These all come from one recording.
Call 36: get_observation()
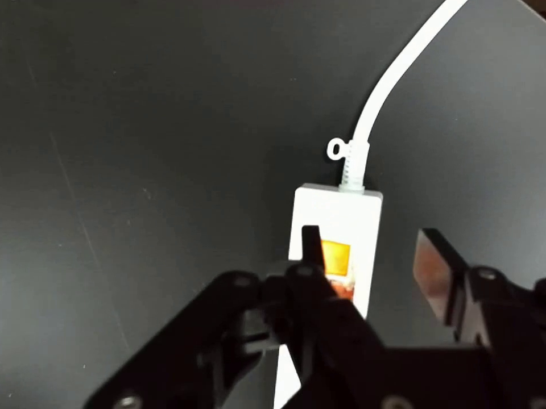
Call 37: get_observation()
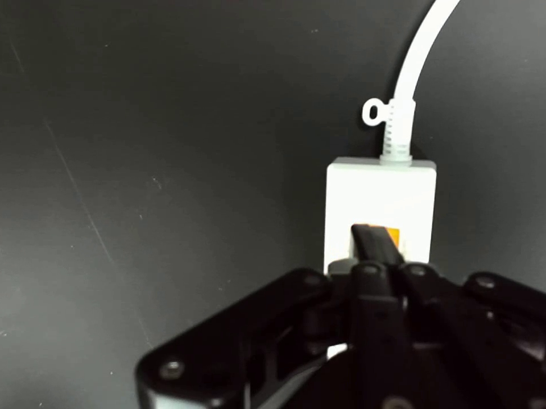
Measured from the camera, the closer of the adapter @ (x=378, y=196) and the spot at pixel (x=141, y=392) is the spot at pixel (x=141, y=392).
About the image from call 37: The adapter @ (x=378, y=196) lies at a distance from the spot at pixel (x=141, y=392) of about 0.133 m.
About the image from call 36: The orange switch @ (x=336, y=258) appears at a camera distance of 0.241 m.
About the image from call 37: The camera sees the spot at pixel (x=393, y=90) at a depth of 0.212 m.
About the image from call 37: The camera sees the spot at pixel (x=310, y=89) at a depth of 0.226 m.
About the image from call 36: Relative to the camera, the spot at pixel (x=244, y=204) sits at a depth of 0.289 m.
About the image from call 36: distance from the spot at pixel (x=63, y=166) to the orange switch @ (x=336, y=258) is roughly 0.220 m
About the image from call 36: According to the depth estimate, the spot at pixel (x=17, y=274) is 0.349 m from the camera.
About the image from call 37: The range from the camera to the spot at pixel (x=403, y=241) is 0.184 m.
